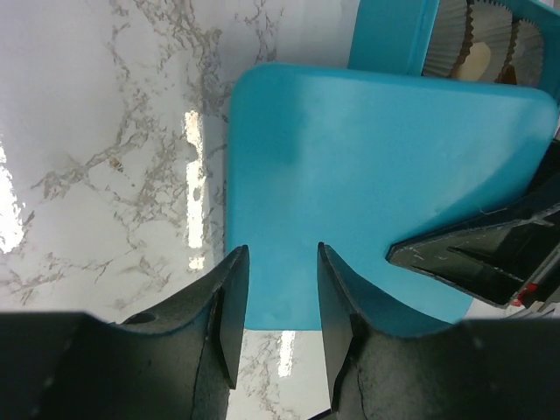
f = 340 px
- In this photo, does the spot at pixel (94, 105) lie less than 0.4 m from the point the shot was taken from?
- Yes.
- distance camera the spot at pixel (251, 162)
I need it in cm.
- 19 cm or so.
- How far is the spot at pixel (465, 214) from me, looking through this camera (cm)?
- About 21 cm from the camera.
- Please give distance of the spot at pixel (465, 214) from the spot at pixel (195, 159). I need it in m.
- Around 0.17 m.
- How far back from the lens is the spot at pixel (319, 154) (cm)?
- 19 cm, roughly.
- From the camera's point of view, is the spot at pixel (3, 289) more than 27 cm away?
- No.
